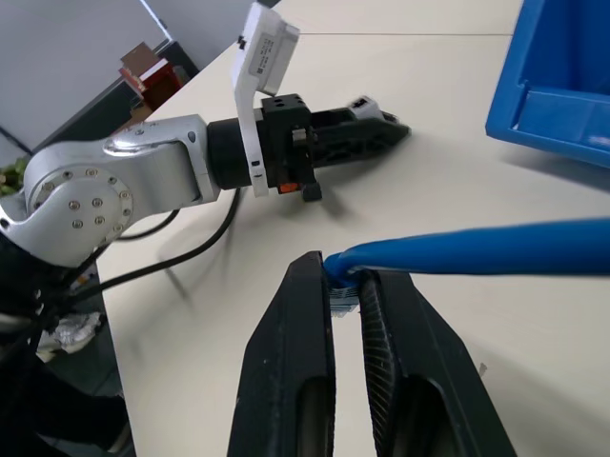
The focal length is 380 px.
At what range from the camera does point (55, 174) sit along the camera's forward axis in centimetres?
21.5

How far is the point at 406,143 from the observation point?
0.868 feet

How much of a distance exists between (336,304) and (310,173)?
0.539 feet

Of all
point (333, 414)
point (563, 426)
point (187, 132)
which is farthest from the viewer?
point (187, 132)

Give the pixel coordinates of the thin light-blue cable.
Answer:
(476, 249)

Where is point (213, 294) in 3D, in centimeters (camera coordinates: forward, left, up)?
(26.9, 6.2, -4.7)

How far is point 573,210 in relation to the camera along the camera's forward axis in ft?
0.580

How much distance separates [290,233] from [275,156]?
55mm

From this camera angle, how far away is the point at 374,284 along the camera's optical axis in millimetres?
77

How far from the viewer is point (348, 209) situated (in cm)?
25.3

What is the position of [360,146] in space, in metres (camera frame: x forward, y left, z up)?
(0.266, -0.043, 0.058)

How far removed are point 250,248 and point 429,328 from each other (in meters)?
0.222

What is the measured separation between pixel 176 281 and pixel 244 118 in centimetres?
15.0

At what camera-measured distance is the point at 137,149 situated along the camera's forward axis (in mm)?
238

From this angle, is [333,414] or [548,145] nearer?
[333,414]

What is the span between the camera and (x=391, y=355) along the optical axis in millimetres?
63

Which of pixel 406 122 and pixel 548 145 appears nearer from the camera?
pixel 548 145

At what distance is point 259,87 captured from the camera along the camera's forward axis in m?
0.213
